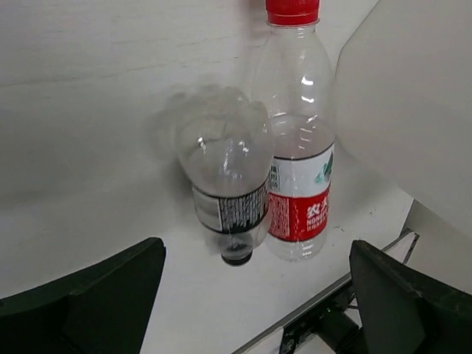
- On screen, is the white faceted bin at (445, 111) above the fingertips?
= yes
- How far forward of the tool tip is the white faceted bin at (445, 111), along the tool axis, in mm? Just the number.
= 119
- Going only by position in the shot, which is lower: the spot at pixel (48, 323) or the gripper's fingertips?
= the spot at pixel (48, 323)
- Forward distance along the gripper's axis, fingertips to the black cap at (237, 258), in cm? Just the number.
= 6.9
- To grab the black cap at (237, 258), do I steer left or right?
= left
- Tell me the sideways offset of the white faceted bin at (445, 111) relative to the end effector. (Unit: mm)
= right 129
